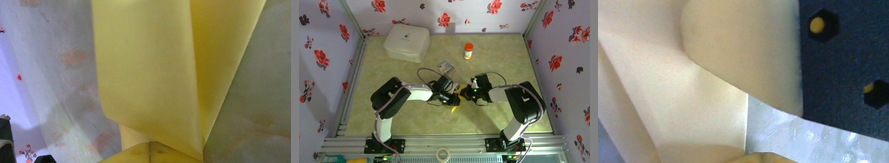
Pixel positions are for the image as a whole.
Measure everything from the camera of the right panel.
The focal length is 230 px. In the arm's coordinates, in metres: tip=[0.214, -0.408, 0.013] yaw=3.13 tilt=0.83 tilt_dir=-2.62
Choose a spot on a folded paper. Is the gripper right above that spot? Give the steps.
Folded paper: at (662, 86)
Where the gripper would land: (760, 149)
Gap right in the image ≈ -0.039 m
Gap up in the image ≈ 0.032 m
Image right, in the arm's axes = (cos(yaw), sin(yaw)) = (cos(3.13), sin(3.13)) = (-1.000, 0.012)
Image up, in the arm's axes = (-sin(yaw), cos(yaw)) = (-0.012, -1.000)
Move = gap right * image right + gap up * image up = -0.039 * (-1.000, 0.012) + 0.032 * (-0.012, -1.000) = (0.039, -0.032) m
Goal = tip + move = (0.214, -0.408) + (0.039, -0.032) = (0.253, -0.440) m
Distance to move = sqrt(0.039^2 + (-0.032)^2) = 0.050 m
Lined up (within 0.02 m)? 0.050 >= 0.02, so no
